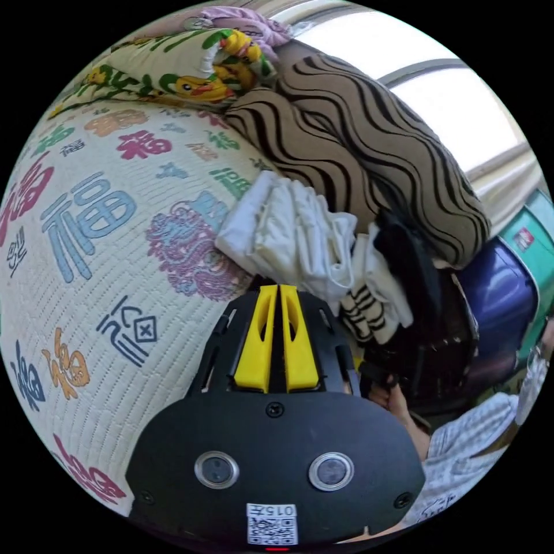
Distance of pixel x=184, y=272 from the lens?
Approximately 20.8 centimetres.
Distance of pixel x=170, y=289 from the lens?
Approximately 18.8 centimetres.
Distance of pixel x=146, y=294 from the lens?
Approximately 16.4 centimetres.
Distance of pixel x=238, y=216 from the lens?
Approximately 26.1 centimetres.
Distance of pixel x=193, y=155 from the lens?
Approximately 29.1 centimetres.
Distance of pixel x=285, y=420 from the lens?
Approximately 4.3 centimetres.
